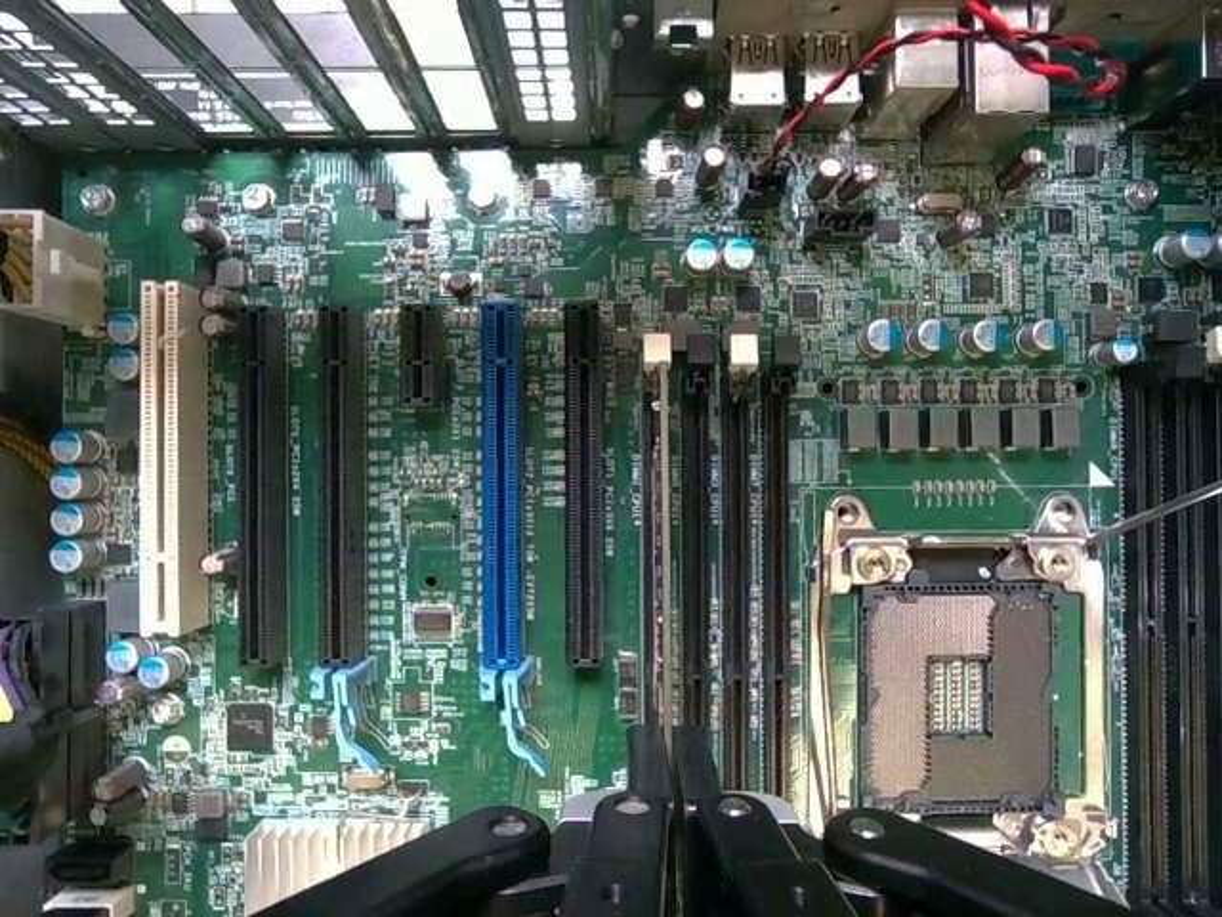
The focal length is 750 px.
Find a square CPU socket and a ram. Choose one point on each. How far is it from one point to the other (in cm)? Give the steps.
Square CPU socket: at (955, 688), depth ~ 19.3 cm
Ram: at (661, 574), depth ~ 18.8 cm
Offset in the image plane ~ 8.2 cm
Depth offset = 19.3 - 18.8 = 0.5 cm
Straight-line distance = sqrt(offset in the image plane**2 + depth offset**2) = sqrt(8.2**2 + 0.5**2) = 8.2 cm
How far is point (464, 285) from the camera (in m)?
0.20
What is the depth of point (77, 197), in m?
0.20
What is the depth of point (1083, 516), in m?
0.19
